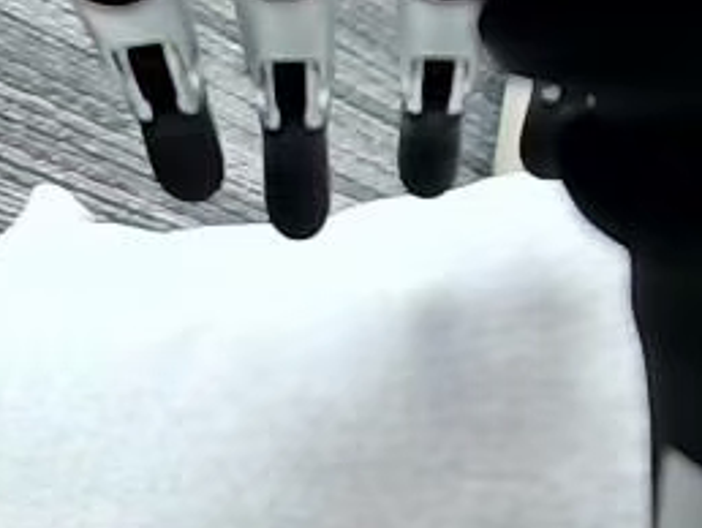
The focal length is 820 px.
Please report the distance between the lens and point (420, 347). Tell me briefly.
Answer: The depth is 17.6 centimeters.
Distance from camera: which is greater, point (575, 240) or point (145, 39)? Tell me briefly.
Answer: Point (575, 240), it's more distant.
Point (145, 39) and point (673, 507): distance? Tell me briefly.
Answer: It's about 11.1 centimeters.
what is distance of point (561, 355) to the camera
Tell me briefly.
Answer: Somewhere near 15.7 centimeters.
